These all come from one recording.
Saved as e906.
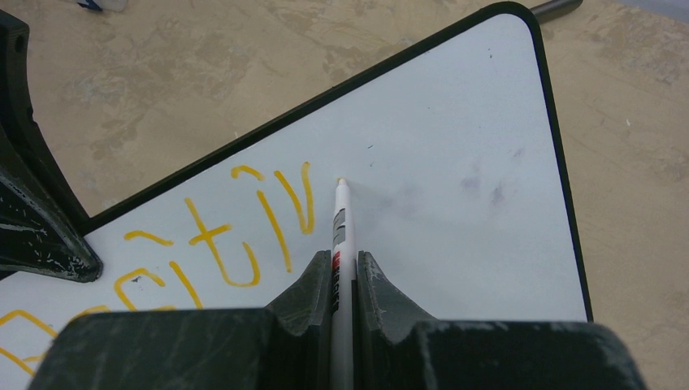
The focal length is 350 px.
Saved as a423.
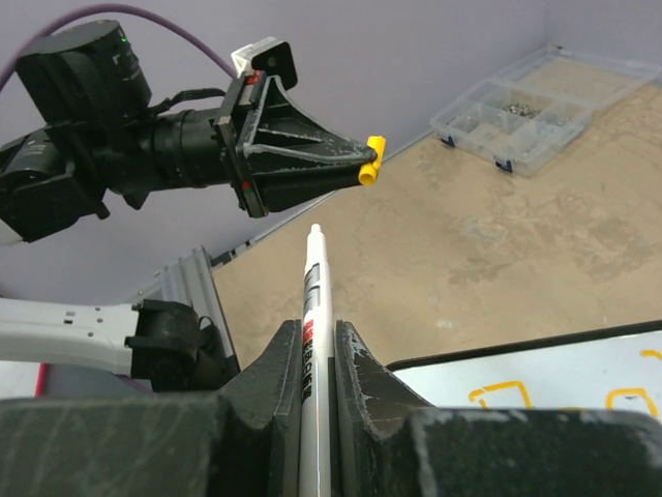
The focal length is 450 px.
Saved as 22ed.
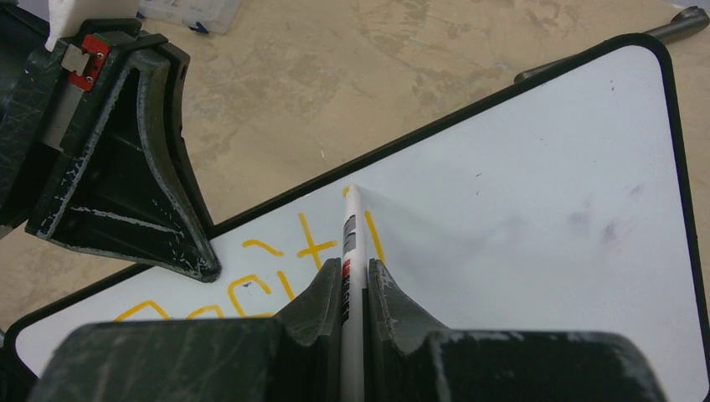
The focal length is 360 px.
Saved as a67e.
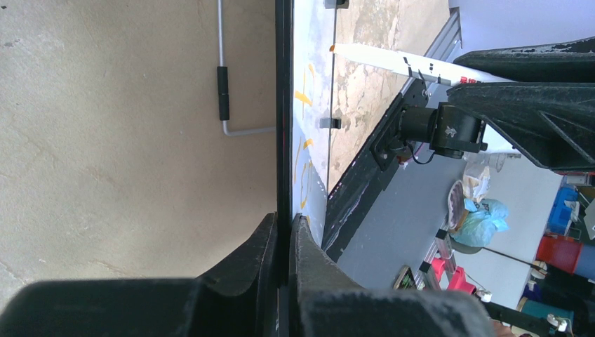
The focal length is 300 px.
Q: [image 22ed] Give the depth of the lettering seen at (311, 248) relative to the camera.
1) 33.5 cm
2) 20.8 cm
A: 2) 20.8 cm
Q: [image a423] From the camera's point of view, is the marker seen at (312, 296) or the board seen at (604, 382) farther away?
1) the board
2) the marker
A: 1) the board
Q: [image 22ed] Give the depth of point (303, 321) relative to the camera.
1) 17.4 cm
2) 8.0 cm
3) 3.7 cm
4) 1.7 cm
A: 2) 8.0 cm
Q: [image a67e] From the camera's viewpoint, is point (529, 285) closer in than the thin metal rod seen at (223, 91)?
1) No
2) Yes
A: 1) No
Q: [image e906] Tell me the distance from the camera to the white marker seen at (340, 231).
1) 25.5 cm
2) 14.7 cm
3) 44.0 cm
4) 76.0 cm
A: 2) 14.7 cm
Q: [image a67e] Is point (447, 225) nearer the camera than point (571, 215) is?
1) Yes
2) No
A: 1) Yes
